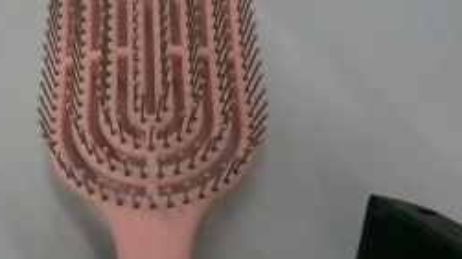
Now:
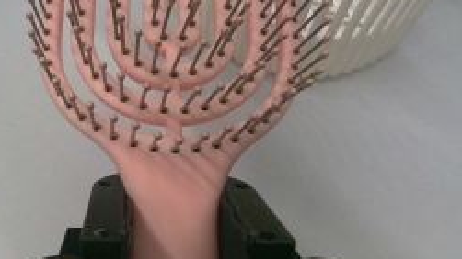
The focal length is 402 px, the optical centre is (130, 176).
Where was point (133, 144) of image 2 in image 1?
moved
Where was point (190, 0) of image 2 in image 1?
moved
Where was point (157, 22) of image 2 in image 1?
moved
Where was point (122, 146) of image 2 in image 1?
moved
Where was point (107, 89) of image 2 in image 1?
moved
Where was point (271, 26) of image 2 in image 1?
moved
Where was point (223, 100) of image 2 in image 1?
moved
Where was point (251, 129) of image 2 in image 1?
moved
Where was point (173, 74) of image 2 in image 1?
moved
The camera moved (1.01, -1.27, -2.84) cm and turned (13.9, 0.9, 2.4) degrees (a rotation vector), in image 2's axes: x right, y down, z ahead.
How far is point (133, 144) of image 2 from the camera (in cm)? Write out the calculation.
In image 1: it moved, so can't triangulate
Depth by eye ≈ 7.8 cm
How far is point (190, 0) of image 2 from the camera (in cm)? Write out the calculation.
In image 1: it moved, so can't triangulate
Depth by eye ≈ 8.2 cm
